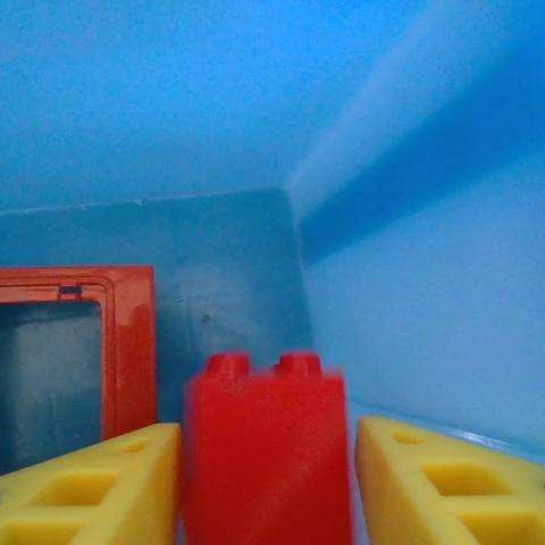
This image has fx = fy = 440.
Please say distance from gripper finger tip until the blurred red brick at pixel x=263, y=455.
Around 1.3 centimetres
